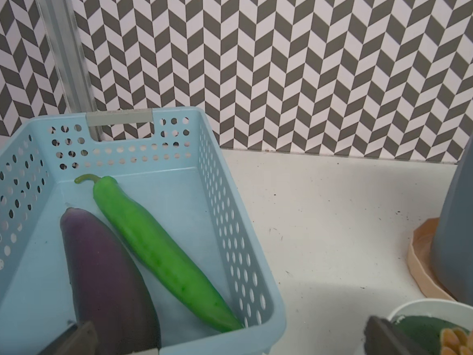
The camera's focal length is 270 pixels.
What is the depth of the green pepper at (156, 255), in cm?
23.4
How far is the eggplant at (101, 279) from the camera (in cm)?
22.2
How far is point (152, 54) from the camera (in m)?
0.417
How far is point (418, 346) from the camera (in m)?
0.076
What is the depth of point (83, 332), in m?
0.086
